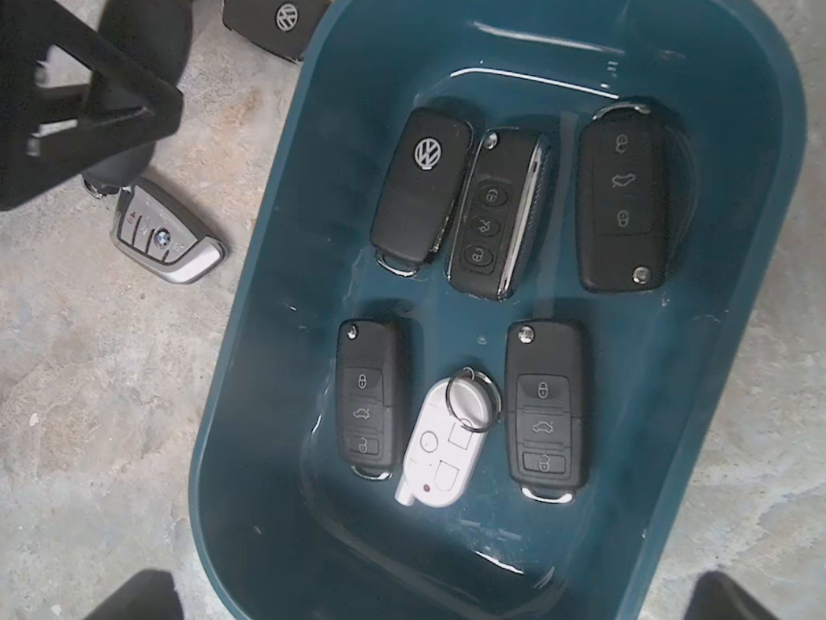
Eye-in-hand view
Operator: Taking the smooth black car key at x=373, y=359 as the starting point, is the glossy teal storage box at x=457, y=619 up or down in the frame?
Robot: down
Operator: Is the smooth black car key under 82 millimetres across? Answer yes or no.
Robot: yes
